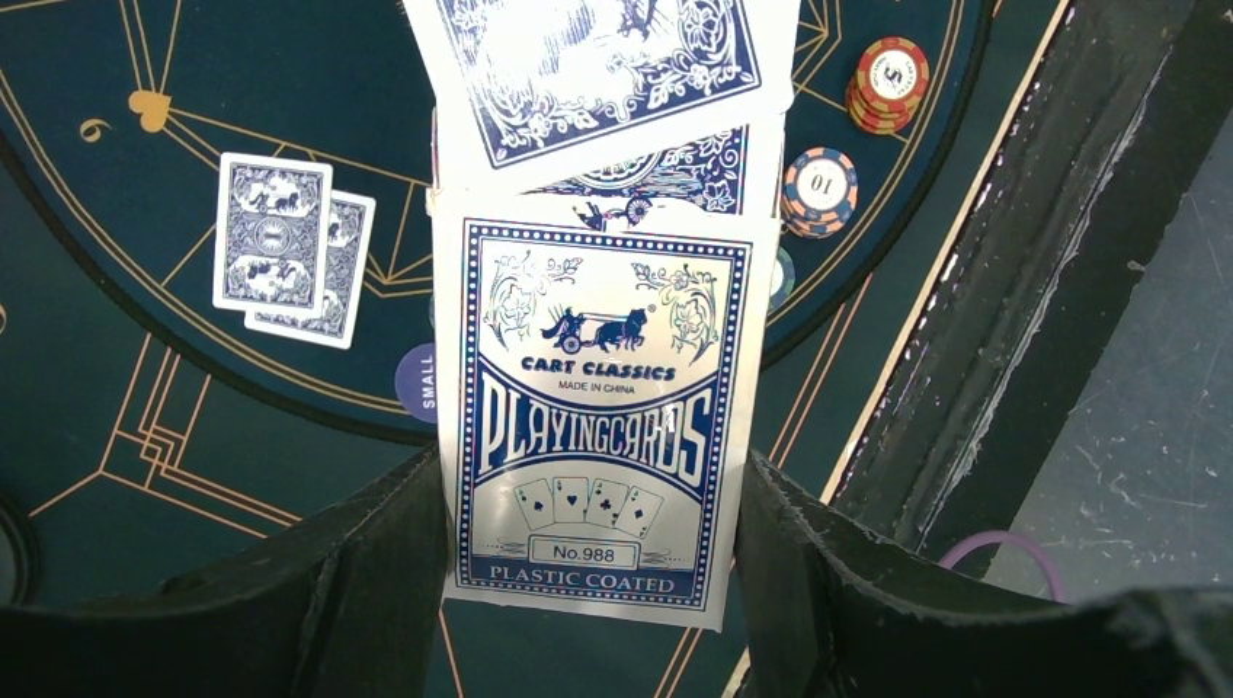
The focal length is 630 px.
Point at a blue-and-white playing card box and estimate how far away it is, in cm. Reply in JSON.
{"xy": [602, 423], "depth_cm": 12.4}
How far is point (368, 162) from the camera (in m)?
0.353
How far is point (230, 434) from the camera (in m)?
0.370
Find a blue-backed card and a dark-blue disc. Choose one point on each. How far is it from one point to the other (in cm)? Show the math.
Blue-backed card: pixel (609, 58), depth ≈ 11.1 cm
Dark-blue disc: pixel (419, 383), depth ≈ 36.4 cm
Difference across the image ≈ 13.7 cm
Depth difference = 36.4 − 11.1 = 25.3 cm
Straight-line distance = √(difference across the image² + depth difference²) = √(13.7² + 25.3²) = 28.8 cm
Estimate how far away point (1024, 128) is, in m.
0.368
